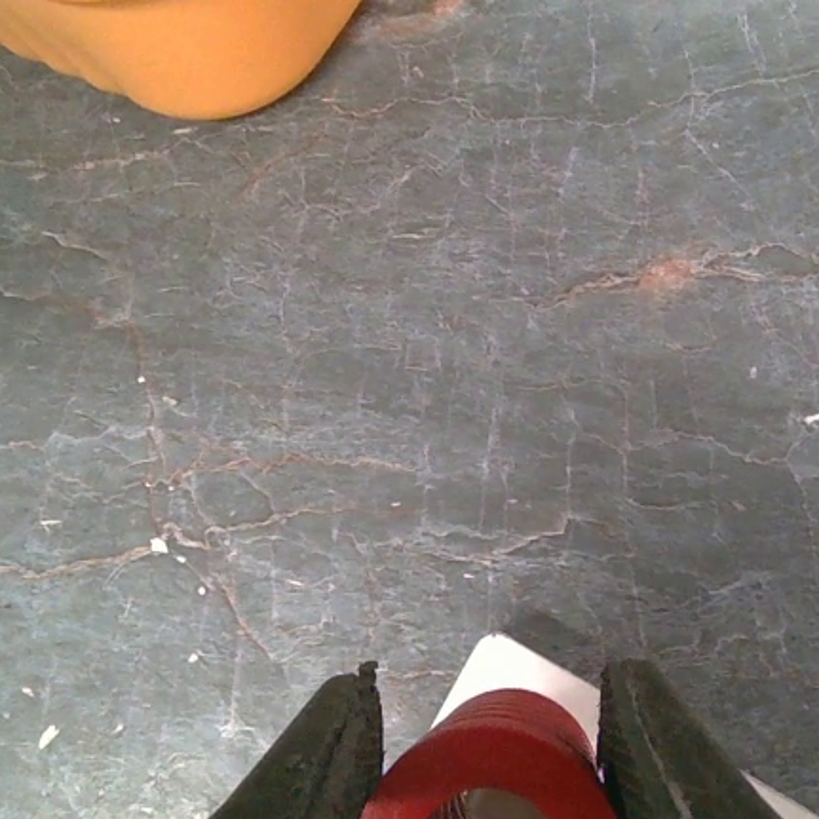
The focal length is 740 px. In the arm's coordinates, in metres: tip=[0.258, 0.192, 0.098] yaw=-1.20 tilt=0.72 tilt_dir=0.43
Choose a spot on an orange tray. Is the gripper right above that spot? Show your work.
Orange tray: at (189, 57)
Where the gripper would land: (474, 707)
Offset right in the image ≈ -0.076 m
Offset up in the image ≈ 0.154 m
Image right, in the arm's axes = (cos(yaw), sin(yaw)) = (cos(-1.20), sin(-1.20)) = (0.362, -0.932)
Image up, in the arm's axes = (-sin(yaw), cos(yaw)) = (0.932, 0.362)
Move = offset right × image right + offset up × image up = -0.076 × (0.362, -0.932) + 0.154 × (0.932, 0.362) = (0.116, 0.127) m
New position = tip + move = (0.258, 0.192) + (0.116, 0.127) = (0.374, 0.319) m
Length of the move = √(0.116² + 0.127²) = 0.172 m
Lined up (within 0.02 m)? 0.172 ≥ 0.02, so no
